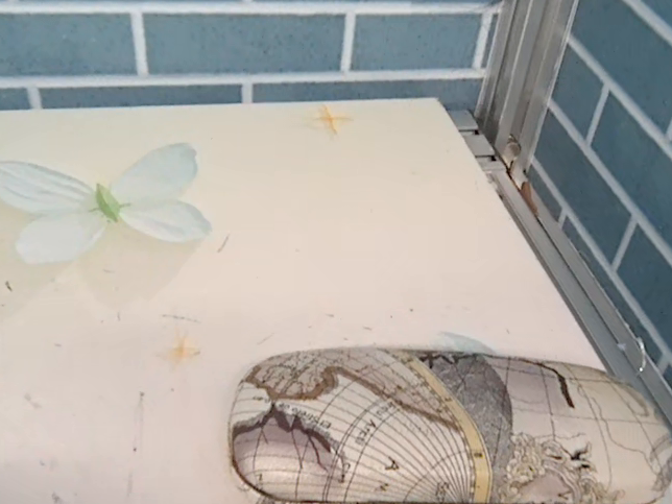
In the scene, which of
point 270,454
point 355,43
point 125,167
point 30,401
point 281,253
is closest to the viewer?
point 270,454

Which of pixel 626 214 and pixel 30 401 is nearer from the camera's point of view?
pixel 30 401

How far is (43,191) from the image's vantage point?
0.36 metres

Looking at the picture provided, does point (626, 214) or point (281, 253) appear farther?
point (626, 214)

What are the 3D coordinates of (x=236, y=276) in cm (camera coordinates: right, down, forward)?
(-4.6, 1.3, 33.0)

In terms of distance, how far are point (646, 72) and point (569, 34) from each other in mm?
68

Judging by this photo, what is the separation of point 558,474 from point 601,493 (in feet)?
0.06

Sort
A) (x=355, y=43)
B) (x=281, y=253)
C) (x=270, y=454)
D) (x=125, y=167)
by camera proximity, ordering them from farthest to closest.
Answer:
(x=355, y=43) → (x=125, y=167) → (x=281, y=253) → (x=270, y=454)

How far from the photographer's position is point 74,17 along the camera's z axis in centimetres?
40.9

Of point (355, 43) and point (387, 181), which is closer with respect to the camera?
point (387, 181)

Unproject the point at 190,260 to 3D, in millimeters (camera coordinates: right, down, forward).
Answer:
(-68, 6, 335)

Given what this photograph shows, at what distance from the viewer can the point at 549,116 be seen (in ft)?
1.49

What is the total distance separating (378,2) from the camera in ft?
1.45

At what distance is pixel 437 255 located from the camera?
35.9cm

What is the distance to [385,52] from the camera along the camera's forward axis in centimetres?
46.1

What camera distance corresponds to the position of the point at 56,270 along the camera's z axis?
0.32 metres

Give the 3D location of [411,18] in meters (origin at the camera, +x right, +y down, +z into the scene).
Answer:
(0.048, -0.131, 0.452)

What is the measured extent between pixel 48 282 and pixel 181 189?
8.7cm

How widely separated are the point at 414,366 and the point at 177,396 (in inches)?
3.74

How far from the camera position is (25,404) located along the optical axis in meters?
0.26

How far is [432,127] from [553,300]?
0.15 meters

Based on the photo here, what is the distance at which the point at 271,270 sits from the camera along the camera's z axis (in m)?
0.34

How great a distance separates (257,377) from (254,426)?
0.075ft
